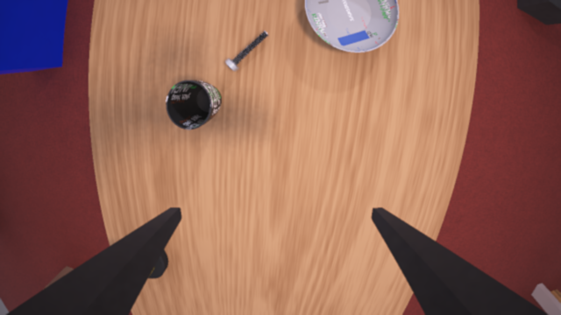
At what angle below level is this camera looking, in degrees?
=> 73
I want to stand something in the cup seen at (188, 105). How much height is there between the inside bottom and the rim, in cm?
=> 7.0
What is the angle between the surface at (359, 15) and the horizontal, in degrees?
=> 0
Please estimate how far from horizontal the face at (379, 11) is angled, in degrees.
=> 34
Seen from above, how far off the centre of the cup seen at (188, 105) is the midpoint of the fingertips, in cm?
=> 11.1
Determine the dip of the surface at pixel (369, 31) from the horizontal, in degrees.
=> 32
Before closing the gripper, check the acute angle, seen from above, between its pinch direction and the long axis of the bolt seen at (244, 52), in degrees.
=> 42
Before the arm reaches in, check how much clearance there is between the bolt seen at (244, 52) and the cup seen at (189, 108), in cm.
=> 2.9
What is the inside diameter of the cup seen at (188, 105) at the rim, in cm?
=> 4.9
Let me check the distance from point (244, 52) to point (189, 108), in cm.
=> 9.6
